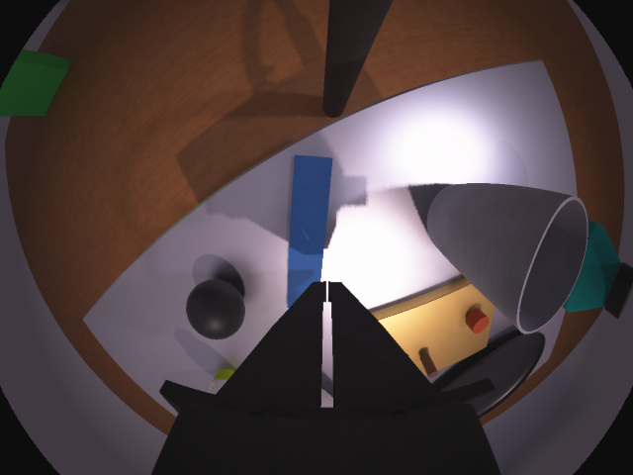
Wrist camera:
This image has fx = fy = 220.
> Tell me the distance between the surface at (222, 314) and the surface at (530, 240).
15.5 centimetres
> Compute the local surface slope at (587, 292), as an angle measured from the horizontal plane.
55°
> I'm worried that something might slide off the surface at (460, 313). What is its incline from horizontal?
0°
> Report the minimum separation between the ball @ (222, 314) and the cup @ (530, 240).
13.3 centimetres
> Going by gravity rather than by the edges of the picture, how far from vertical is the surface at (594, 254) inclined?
35°
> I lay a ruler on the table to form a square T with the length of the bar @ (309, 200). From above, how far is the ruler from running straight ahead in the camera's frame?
85°
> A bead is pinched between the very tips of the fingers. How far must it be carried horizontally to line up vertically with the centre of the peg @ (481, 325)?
14.4 centimetres
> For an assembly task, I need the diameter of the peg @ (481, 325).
1.8 centimetres
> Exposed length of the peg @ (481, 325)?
1.4 centimetres
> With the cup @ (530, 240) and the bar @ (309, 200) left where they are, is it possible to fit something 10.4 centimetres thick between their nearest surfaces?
no
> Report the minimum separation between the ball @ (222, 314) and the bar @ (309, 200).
3.1 centimetres
